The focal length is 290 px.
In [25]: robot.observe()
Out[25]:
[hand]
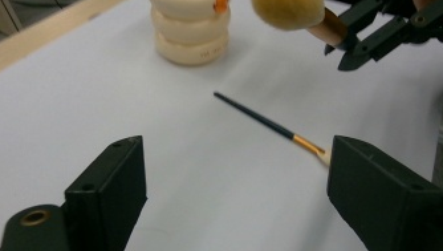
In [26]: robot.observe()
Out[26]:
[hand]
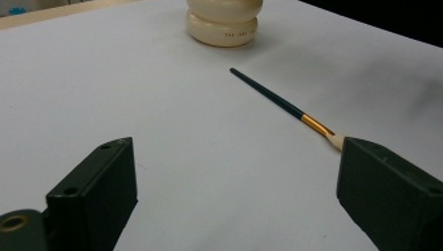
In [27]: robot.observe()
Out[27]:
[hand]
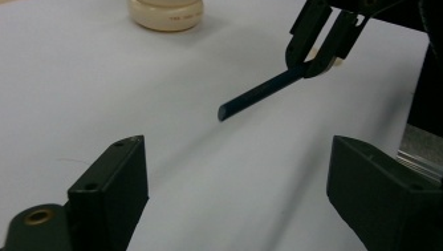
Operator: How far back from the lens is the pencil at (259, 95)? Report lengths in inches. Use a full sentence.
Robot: The z-distance from the camera to the pencil at (259, 95) is 5.5 in.
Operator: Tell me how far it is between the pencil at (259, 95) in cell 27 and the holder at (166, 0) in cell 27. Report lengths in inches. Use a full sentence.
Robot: The actual distance between the pencil at (259, 95) in cell 27 and the holder at (166, 0) in cell 27 is close to 9.8 in.
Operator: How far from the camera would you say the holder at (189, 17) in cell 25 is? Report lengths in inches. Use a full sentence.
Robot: Seen from the camera, the holder at (189, 17) in cell 25 lies at a depth of 12.7 in.
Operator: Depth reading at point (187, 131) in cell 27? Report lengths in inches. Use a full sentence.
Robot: Relative to the camera, point (187, 131) in cell 27 sits at a depth of 9.6 in.
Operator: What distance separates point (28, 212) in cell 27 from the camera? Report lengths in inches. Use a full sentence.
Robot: From where the picture was taken, point (28, 212) in cell 27 is about 2.5 in away.
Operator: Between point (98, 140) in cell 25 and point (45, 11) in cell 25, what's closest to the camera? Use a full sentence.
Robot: In the depth comparison of point (98, 140) in cell 25 and point (45, 11) in cell 25, the closer one is point (98, 140) in cell 25.
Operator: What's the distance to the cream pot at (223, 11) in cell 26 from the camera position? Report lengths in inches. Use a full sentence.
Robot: The cream pot at (223, 11) in cell 26 is at a depth of 13.7 in.
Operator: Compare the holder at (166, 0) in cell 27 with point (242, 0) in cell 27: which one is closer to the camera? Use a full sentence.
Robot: Looking at the holder at (166, 0) in cell 27 and point (242, 0) in cell 27, what sits nearer the lens is the holder at (166, 0) in cell 27.
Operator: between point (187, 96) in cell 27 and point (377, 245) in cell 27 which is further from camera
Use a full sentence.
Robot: Comparing how far point (187, 96) in cell 27 and point (377, 245) in cell 27 are from the camera, the farther is point (187, 96) in cell 27.
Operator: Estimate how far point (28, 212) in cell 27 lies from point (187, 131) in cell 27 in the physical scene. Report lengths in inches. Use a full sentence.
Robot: The direct distance between point (187, 131) in cell 27 and point (28, 212) in cell 27 works out to 7.2 in.
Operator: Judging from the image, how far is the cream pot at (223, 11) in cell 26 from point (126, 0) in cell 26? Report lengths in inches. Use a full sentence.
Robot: Between the cream pot at (223, 11) in cell 26 and point (126, 0) in cell 26, the distance is 10.9 in.
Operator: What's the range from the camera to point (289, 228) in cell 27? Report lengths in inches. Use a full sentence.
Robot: Seen from the camera, point (289, 228) in cell 27 lies at a depth of 7.4 in.
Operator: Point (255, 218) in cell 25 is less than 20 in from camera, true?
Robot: Yes
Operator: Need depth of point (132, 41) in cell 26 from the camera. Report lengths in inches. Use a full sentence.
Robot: From the lens, point (132, 41) in cell 26 is about 14.7 in away.
